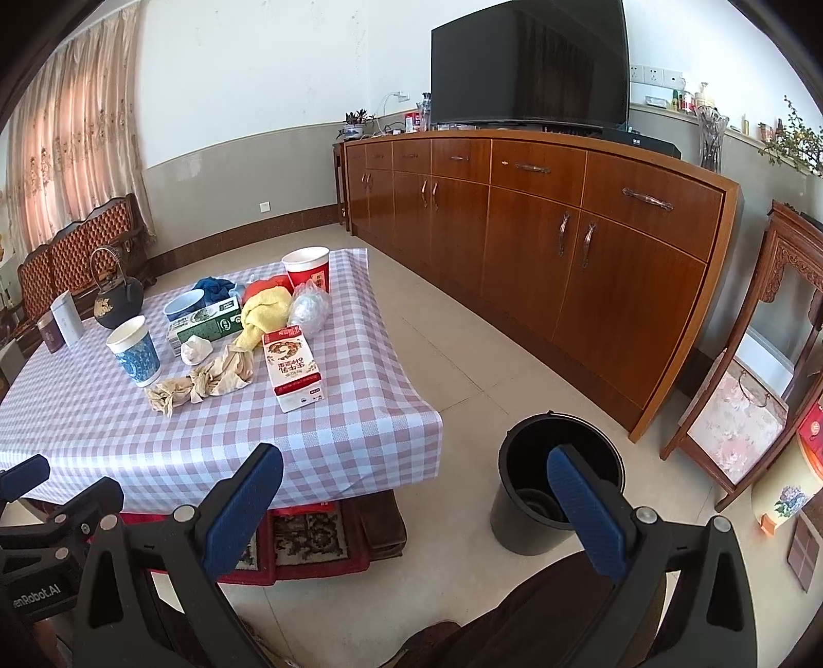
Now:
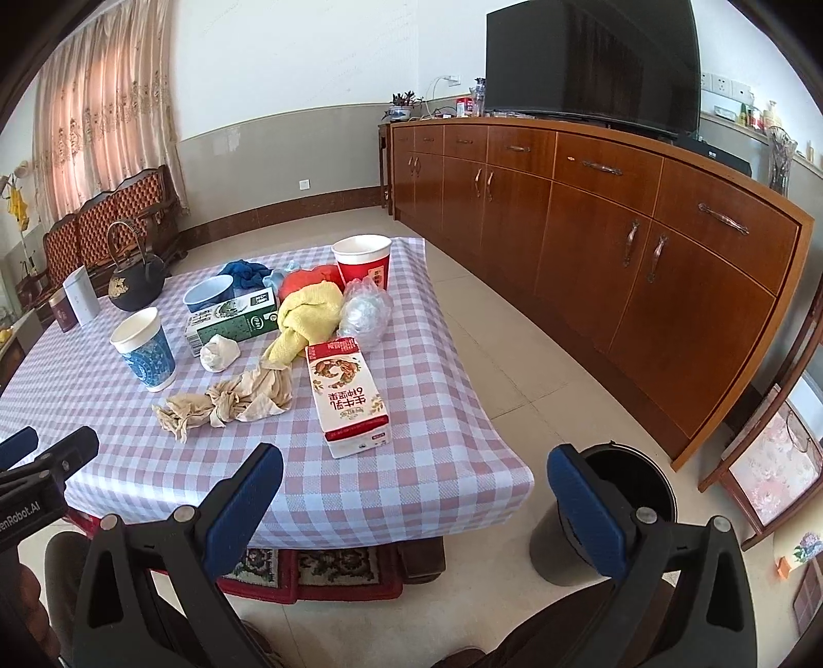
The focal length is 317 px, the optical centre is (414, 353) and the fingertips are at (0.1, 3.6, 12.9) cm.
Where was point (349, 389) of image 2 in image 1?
[293, 359]
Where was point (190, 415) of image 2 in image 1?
[174, 393]
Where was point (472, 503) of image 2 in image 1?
[392, 442]
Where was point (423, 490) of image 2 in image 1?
[349, 430]
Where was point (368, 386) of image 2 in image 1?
[306, 356]
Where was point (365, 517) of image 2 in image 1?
[308, 457]
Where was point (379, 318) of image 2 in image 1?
[318, 310]
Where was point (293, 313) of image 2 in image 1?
[252, 312]
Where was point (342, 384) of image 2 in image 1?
[288, 357]
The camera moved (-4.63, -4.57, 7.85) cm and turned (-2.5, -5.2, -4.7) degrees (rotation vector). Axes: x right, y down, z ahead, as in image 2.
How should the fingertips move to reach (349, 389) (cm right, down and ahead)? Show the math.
Same point in image 1: (293, 359)
Lens distortion: small
Without the rotation = (293, 359) rotated by (2.5, 5.2, 4.7) degrees = (325, 337)
Parallax in y = 337 - 389 = -52 px
Pixels from centre = 337 - 353 = -16 px
Depth = (focal length * move down - pixels from centre * move ahead) / parallax = (317 * (-4.57) - (-16) * 7.85) / (-52) = (-1448.69 - (-125.6)) / (-52) = -1323.09 / (-52) = 25.4 cm
Right of the camera = (x - centre x) * depth / focal length = (349 - 414) * 25.4 / 317 = -5.2 cm
Down from the camera = (y - centre y) * depth / focal length = (389 - 353) * 25.4 / 317 = 2.9 cm
Offset = (right, down, depth) - fingertips = (-5.2, 2.9, 25.4) - (0.1, 3.6, 12.9) = (-5.3, -0.7, 12.5) cm
Would the fingertips close on that exact spot? no
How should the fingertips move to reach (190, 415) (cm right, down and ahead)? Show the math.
Same point in image 1: (174, 393)
Lens distortion: too large to triangulate
Depth ~ 22.8 cm
Right of the camera ~ -20.2 cm
Down from the camera ~ 5.6 cm
Offset = (right, down, depth) - fingertips = (-20.2, 5.6, 22.8) - (0.1, 3.6, 12.9) = (-20.3, 2.0, 9.9) cm
Would the fingertips close on that exact spot? no
